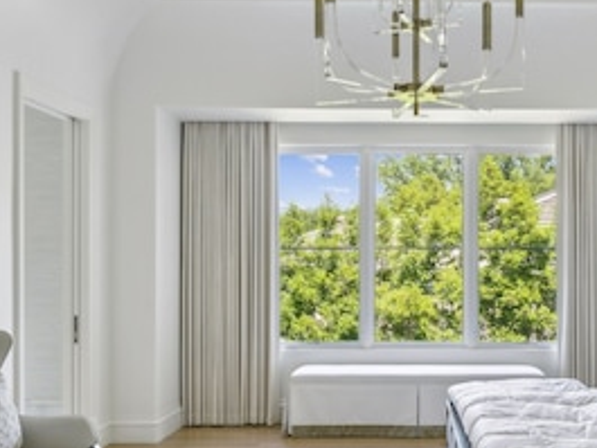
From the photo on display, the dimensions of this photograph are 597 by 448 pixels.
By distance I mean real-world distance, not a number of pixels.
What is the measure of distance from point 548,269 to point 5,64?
392 cm

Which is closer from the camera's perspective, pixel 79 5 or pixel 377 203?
pixel 79 5

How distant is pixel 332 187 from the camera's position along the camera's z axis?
6310 mm

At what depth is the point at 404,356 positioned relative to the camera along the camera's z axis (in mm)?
6174

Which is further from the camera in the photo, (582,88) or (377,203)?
(377,203)

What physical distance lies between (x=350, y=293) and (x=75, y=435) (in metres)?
3.02

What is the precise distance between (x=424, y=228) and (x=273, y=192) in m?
1.19

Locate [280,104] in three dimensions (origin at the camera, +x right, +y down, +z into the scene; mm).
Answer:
(-101, -808, 5619)

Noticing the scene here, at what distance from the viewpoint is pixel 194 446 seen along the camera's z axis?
214 inches

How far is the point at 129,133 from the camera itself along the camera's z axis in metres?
5.74

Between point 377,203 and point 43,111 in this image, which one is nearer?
point 43,111

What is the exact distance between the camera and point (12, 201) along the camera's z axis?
449 cm

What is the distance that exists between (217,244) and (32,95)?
6.21ft

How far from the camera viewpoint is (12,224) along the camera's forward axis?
449 centimetres

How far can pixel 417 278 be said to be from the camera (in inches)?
244

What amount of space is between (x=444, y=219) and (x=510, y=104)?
1147 millimetres

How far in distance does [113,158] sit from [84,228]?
2.01ft

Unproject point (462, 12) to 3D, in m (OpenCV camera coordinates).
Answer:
(1.07, -1.37, 5.19)

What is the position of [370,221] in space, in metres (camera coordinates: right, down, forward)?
(0.57, -0.01, 6.24)

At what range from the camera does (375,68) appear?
5.45m

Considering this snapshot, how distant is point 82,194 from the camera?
538 cm
